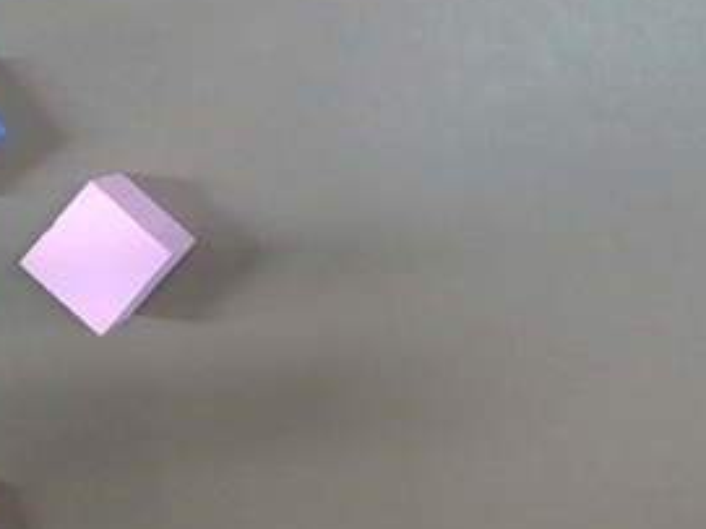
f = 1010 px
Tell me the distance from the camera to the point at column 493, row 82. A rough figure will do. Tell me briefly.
Looks like 0.58 m.
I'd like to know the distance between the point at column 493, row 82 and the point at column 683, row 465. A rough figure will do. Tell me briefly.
Somewhere around 0.26 m.
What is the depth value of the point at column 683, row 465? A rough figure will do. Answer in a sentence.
The camera is 0.60 m from the point at column 683, row 465.
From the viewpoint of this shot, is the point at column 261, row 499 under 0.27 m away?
no
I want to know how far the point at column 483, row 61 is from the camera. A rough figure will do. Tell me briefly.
I'd say 0.58 m.
